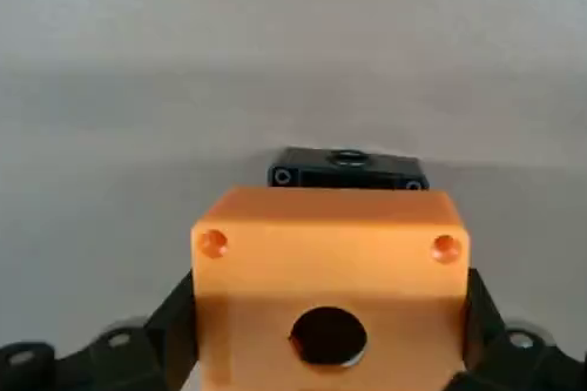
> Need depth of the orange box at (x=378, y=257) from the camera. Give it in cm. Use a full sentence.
Measured from the camera, the orange box is 12.5 cm away.
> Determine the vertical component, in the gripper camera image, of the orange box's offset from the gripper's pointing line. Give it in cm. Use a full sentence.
The up/down offset of the orange box from the tool axis, in the gripper's own frame, is 2.0 cm up.
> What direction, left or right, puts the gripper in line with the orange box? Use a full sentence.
In the photo, the orange box is found to the right of the gripper.
